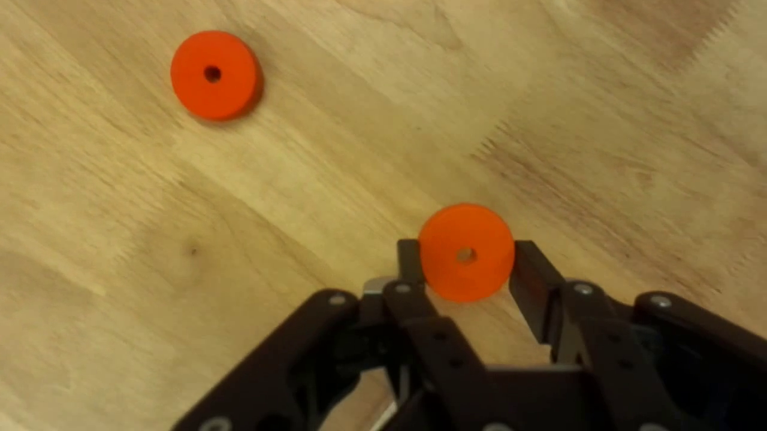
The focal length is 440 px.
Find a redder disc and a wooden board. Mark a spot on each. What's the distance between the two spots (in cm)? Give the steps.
Redder disc: pixel (464, 237), depth ~ 16.3 cm
Wooden board: pixel (565, 111), depth ~ 19.7 cm
Gap in the image plane ~ 7.5 cm
Depth gap = 19.7 - 16.3 = 3.4 cm
Distance = sqrt(gap in the image plane**2 + depth gap**2) = sqrt(7.5**2 + 3.4**2) = 8.2 cm
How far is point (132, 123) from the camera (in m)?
0.194
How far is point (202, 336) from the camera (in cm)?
20.7
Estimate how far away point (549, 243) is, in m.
0.204
